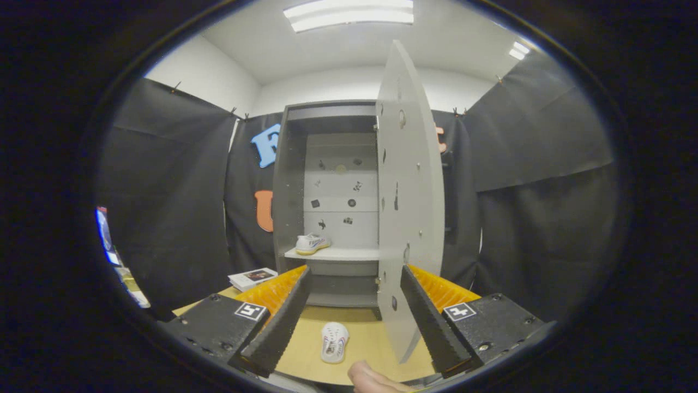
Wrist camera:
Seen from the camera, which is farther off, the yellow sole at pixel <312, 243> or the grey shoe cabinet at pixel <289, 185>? the grey shoe cabinet
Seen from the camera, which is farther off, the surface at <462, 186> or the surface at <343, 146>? the surface at <462, 186>
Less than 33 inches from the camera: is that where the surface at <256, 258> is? no
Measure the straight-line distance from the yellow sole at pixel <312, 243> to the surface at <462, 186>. 40.0 inches
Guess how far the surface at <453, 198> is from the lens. 40.9 inches
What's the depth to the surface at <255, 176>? 43.5 inches
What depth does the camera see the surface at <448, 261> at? 39.8 inches
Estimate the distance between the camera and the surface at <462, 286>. 38.2 inches
